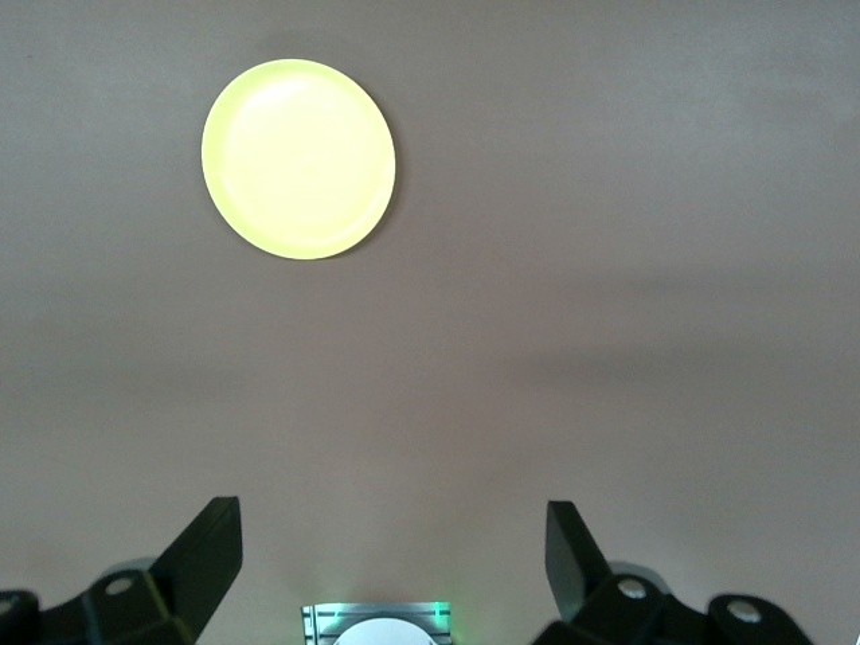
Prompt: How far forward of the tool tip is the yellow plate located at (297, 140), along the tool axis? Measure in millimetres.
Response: 366

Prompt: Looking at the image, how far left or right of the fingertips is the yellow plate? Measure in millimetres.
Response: left 118

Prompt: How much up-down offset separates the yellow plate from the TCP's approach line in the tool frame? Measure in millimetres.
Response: up 198

